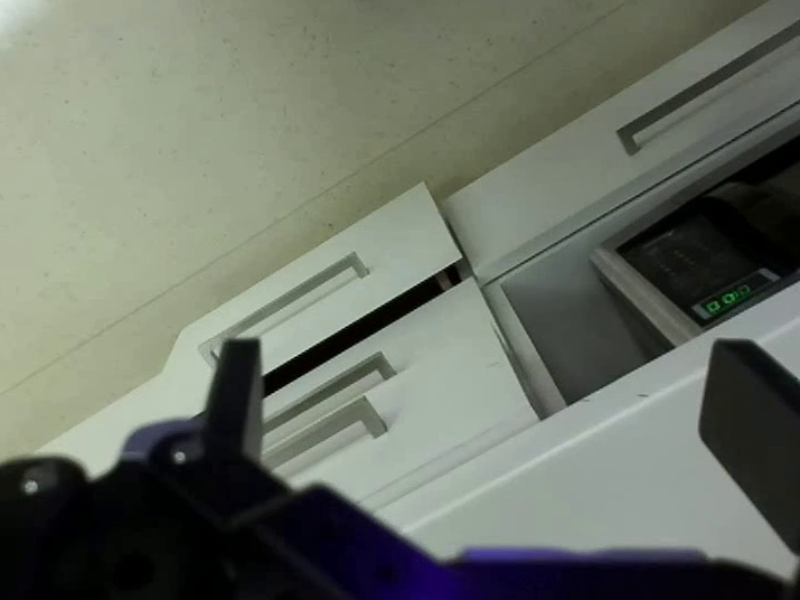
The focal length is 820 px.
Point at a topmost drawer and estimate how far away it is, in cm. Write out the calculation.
Location: (392, 250)
Edges: (181, 379), (442, 220)
Apparent size = √((442 − 181)² + (379 − 220)²) = 306 px
True size ≈ 42.9 cm
Depth = focal length × true size ÷ apparent size = 820 × 42.9 ÷ 306 = 115.0 cm
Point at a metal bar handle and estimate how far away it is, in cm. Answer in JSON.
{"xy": [799, 31], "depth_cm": 100.1}
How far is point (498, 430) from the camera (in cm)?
57.1
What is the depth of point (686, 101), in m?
1.011
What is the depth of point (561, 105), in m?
1.414
